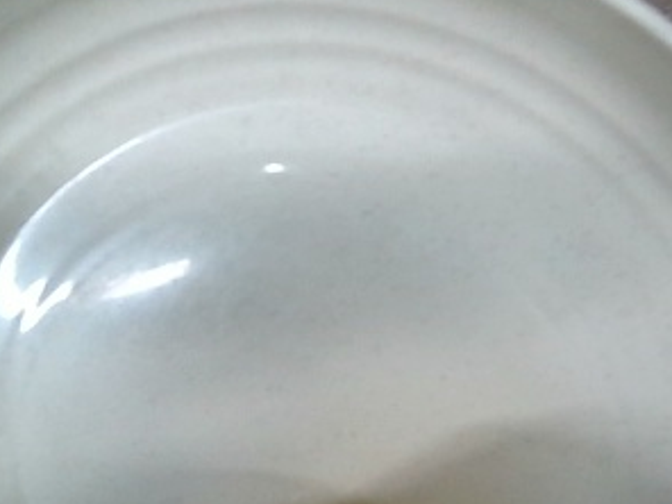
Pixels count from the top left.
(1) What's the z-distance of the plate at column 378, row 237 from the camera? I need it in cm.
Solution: 15.6
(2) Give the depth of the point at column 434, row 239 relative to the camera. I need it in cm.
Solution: 15.4
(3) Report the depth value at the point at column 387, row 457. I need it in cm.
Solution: 16.1
